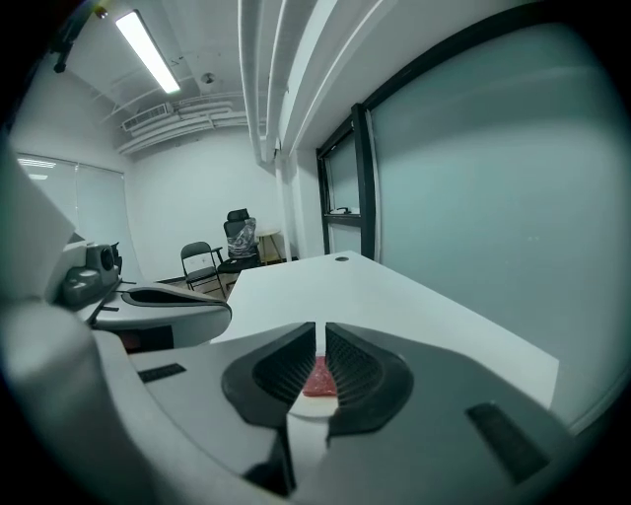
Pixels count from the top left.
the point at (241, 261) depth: 6.7 ft
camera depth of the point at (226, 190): 7.8 ft
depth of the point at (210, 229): 8.0 ft
